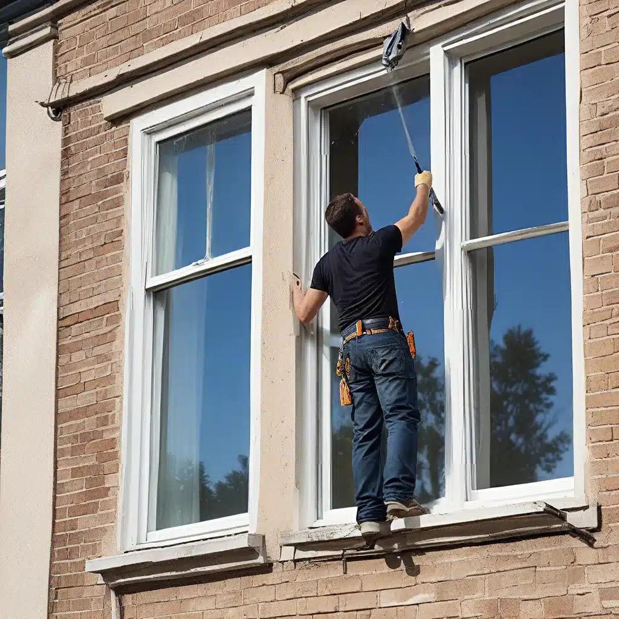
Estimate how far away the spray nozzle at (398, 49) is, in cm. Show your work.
Opposite edges: (407, 21), (387, 71)
Actual span ≈ 28.9 cm
Span in pixels = sqrt((407 - 387)^2 + (71 - 21)^2) = 54 px
Focal length ≈ 1310 px
Distance = focal length * actual span / span in pixels = 1310 * 28.9 / 54 = 701.1 cm
